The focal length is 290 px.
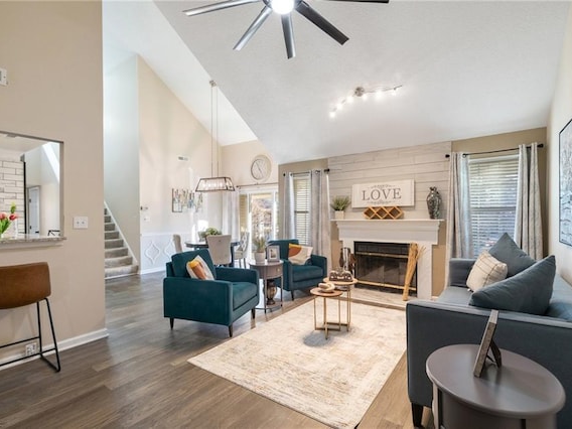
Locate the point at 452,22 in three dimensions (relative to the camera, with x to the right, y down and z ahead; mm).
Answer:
(1766, -2032, 3038)

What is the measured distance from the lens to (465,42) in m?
3.18

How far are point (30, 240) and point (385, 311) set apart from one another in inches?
162

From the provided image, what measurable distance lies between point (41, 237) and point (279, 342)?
2553 millimetres

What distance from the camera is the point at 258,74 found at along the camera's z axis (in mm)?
4290

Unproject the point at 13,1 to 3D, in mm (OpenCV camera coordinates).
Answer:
(-2470, -1932, 2644)

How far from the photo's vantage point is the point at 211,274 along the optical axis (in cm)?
361

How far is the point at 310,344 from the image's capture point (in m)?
2.93

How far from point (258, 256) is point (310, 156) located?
2.73 meters

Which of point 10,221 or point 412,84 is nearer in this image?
point 10,221

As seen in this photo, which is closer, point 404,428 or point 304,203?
point 404,428

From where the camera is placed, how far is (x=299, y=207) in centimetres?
630

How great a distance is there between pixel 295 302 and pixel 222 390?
2.34m

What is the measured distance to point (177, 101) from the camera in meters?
7.79

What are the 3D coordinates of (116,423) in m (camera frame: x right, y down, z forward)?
(-1.08, 1.33, 1.85)

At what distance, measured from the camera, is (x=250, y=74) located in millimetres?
4323

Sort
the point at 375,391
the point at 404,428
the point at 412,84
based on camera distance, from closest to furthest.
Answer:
the point at 404,428, the point at 375,391, the point at 412,84

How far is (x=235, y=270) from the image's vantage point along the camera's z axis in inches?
152

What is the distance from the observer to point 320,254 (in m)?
5.77

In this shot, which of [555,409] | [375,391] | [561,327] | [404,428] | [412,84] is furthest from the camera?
[412,84]

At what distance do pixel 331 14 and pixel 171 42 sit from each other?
4367 mm

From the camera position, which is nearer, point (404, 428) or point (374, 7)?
point (404, 428)

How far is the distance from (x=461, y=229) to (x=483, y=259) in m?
1.50
